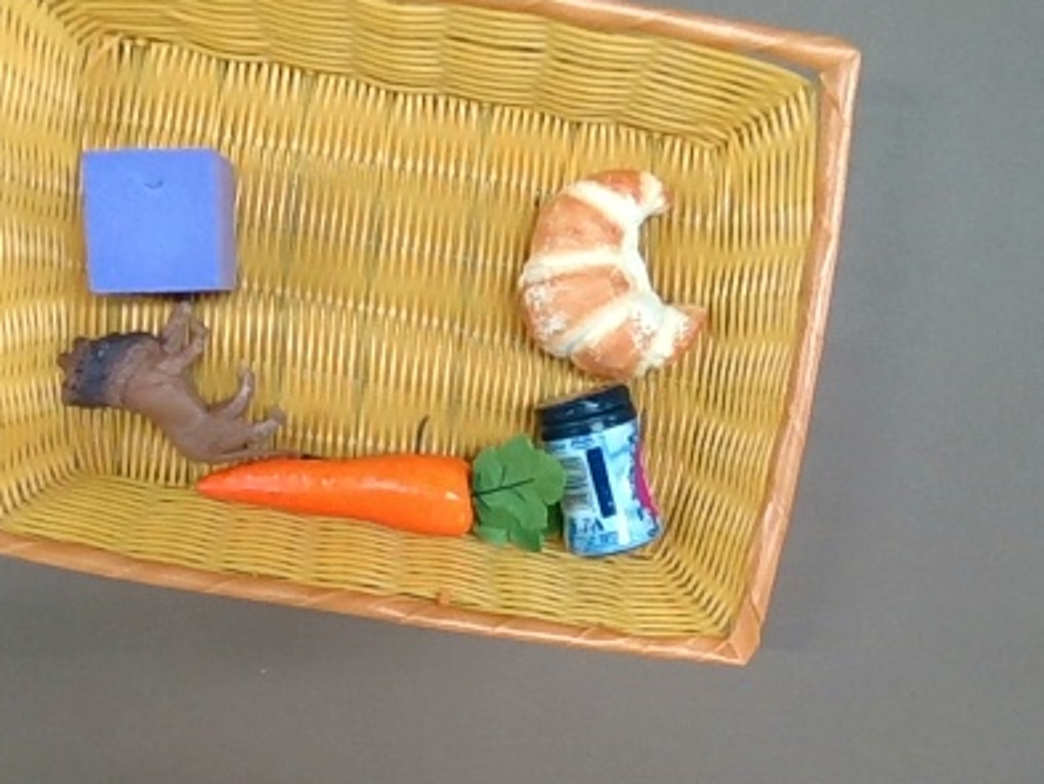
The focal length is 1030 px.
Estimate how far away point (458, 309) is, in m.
0.521
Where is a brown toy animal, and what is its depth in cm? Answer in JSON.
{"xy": [131, 373], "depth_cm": 50.0}
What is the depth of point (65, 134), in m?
0.495
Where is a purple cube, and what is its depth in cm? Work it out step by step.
Position in the image: (160, 203)
Opposite edges: (86, 220), (232, 220)
Size in the image = 232 - 86 = 146 px
True size ~ 6.4 cm
Depth = focal length * true size / size in the image = 1030 * 6.4 / 146 = 45.2 cm
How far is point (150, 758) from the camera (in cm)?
56.9
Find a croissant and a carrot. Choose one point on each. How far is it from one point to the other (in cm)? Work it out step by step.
Croissant: pixel (596, 314), depth ~ 47.8 cm
Carrot: pixel (407, 492), depth ~ 50.9 cm
Offset across the image ~ 12.0 cm
Depth offset = 50.9 - 47.8 = 3.1 cm
Straight-line distance = sqrt(offset across the image**2 + depth offset**2) = sqrt(12.0**2 + 3.1**2) = 12.4 cm
